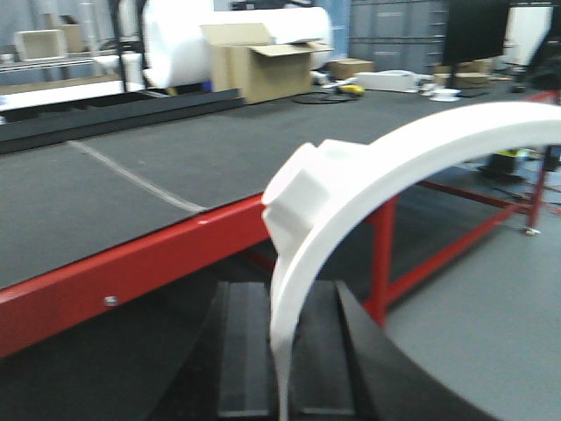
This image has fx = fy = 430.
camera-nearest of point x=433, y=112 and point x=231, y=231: point x=231, y=231
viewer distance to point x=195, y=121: 1.51 meters
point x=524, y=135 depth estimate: 0.09 meters
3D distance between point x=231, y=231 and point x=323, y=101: 0.84 meters
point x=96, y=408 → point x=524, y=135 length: 1.84 meters
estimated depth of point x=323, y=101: 1.55 meters
